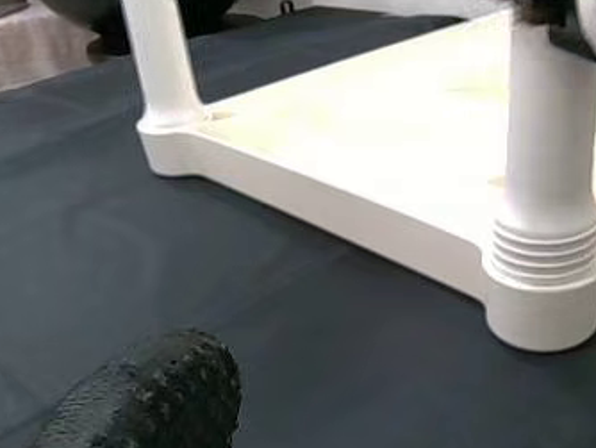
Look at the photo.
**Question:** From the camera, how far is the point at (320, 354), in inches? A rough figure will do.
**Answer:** 12 in

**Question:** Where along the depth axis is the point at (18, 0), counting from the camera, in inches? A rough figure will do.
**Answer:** 49 in

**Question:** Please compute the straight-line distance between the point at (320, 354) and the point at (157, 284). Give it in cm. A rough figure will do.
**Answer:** 11 cm

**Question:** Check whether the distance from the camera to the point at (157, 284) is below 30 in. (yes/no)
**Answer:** yes

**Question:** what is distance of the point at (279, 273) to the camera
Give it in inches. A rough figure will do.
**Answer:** 15 in

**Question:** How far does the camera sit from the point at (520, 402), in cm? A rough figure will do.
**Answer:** 26 cm

